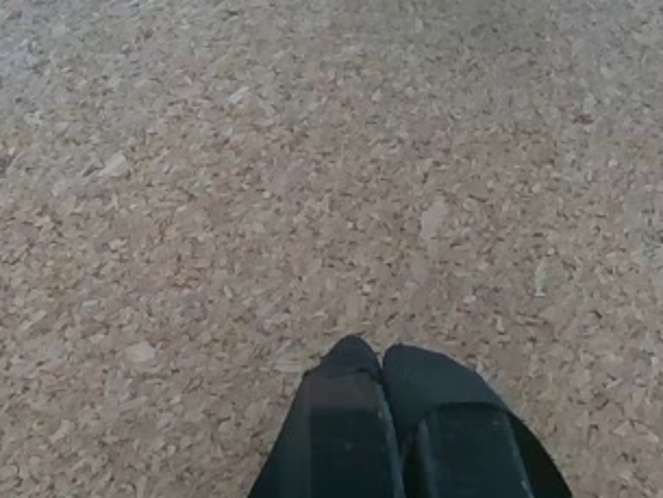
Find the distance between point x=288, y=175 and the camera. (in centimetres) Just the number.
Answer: 13.1
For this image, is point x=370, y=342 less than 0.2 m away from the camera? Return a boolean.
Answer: True
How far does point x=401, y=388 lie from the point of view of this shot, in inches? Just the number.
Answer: 3.4
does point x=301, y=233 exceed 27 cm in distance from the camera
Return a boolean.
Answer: False
